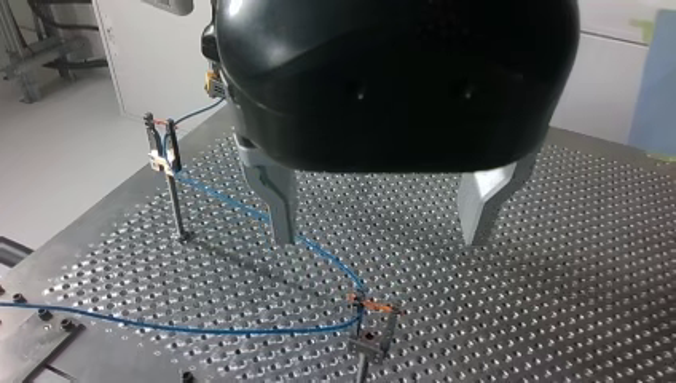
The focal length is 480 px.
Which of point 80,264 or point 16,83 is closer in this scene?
point 80,264

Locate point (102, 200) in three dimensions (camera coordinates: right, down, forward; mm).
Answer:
(-315, -3, 641)

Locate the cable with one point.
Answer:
(239, 209)

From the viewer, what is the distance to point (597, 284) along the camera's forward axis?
23.36 inches

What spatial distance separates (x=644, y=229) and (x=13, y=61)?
2.25 m

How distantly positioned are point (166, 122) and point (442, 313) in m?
0.36

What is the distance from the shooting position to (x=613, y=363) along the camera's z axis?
51.0cm

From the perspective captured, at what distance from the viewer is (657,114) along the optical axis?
3.395ft

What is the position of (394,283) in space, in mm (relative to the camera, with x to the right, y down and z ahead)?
(62, 95, 571)

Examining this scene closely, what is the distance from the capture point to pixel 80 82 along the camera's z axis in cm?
225.0

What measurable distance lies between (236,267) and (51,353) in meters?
0.20

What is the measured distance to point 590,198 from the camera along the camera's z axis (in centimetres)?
72.6

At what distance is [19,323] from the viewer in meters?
0.49

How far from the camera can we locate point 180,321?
509 millimetres

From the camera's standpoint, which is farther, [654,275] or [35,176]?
[35,176]

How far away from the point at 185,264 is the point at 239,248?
0.07m

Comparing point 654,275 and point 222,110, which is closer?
point 654,275

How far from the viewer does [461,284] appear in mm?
578
